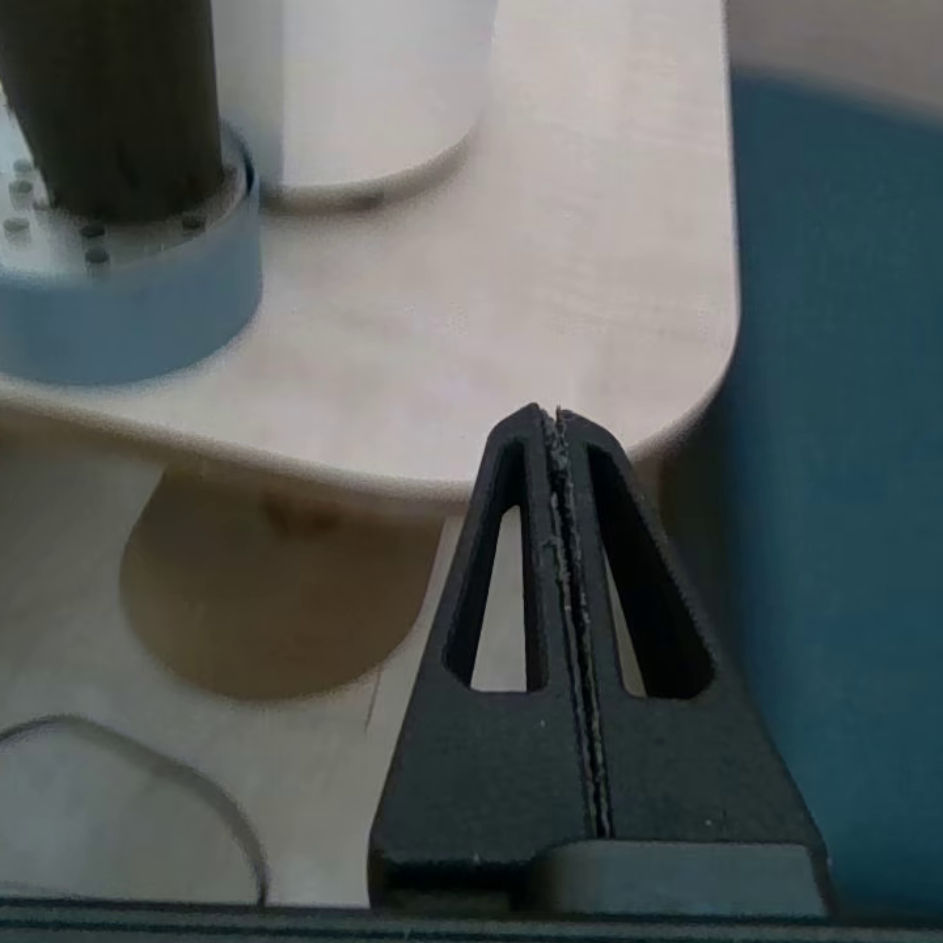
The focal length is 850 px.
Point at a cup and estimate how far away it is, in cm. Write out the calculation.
Pixel: (96, 106)
Edge pixels: (15, 115), (218, 99)
Span in the image = sqrt((218 - 15)^2 + (115 - 99)^2) = 204 px
Actual span: about 6.1 cm
Depth = focal length * actual span / span in the image = 850 * 6.1 / 204 = 25.4 cm
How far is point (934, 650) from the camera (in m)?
0.636
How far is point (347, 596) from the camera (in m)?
1.080
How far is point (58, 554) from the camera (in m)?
1.052
